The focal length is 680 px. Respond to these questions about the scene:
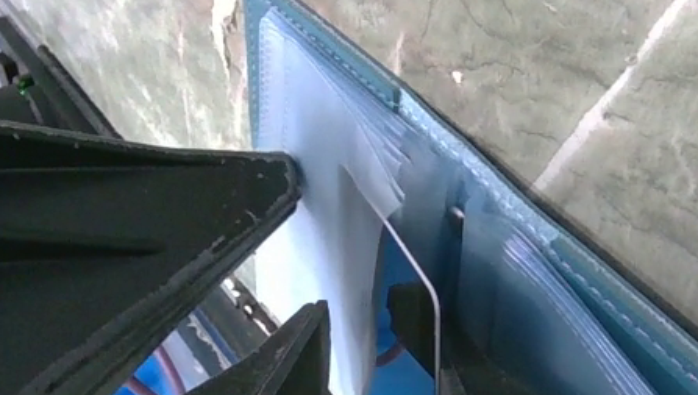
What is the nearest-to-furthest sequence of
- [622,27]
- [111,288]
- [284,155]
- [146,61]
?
[622,27]
[111,288]
[284,155]
[146,61]

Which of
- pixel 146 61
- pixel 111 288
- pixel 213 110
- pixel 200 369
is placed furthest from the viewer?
pixel 200 369

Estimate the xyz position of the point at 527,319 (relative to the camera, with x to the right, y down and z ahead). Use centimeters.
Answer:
(3.2, 2.2, 11.9)

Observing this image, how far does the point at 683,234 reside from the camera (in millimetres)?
89

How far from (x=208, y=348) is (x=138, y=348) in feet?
0.750

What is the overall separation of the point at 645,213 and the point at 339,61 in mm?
73

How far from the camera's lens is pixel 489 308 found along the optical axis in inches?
5.01

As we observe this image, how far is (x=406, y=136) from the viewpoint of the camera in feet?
0.433

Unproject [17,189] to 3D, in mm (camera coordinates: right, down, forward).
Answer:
(-69, -1, 147)

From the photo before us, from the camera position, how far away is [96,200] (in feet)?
0.485

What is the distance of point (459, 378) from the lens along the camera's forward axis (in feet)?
0.316

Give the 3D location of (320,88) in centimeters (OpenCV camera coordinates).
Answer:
(-0.6, -2.4, 15.0)

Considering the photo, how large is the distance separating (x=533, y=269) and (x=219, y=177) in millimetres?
75

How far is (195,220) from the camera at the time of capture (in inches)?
5.86

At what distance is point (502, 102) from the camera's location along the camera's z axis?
110 millimetres

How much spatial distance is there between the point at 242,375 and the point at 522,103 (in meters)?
0.059

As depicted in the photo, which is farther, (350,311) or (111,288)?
(350,311)

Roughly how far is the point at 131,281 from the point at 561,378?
0.086 m

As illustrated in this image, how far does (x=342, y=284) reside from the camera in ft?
0.563

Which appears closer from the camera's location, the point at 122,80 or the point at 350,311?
the point at 350,311

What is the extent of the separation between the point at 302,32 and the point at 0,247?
0.245 ft

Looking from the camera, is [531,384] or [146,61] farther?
[146,61]

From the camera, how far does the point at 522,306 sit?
119 millimetres
